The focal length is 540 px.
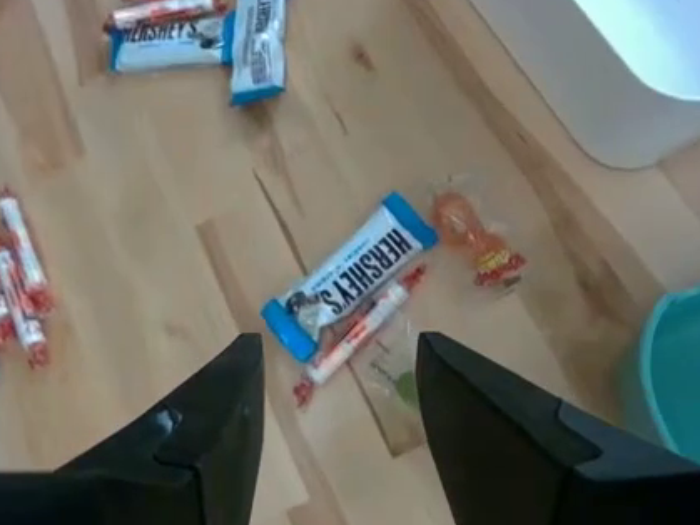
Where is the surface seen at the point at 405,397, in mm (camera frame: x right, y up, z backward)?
(26, -64, -262)

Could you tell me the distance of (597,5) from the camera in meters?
0.291

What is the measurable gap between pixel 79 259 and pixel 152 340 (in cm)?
6.9

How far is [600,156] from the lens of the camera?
26.9 cm

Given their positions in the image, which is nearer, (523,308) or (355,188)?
(523,308)

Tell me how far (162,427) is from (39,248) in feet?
0.973

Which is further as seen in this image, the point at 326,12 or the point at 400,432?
the point at 326,12

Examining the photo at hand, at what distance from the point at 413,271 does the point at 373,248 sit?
0.023m

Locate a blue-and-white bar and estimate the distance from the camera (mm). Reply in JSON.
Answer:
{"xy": [348, 281], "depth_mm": 268}

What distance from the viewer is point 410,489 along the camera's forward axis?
0.252 meters

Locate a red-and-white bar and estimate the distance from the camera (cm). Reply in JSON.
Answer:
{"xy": [356, 330], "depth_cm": 26.3}

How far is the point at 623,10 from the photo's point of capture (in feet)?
0.947

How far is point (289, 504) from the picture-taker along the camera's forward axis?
0.842ft

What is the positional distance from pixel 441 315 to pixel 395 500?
3.50 inches

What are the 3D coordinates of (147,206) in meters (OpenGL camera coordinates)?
(-0.117, 0.032, -0.306)

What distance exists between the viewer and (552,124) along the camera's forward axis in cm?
28.4

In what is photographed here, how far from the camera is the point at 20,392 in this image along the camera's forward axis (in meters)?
0.290

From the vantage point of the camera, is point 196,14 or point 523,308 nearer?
point 523,308

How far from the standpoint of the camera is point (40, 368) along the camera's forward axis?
291mm
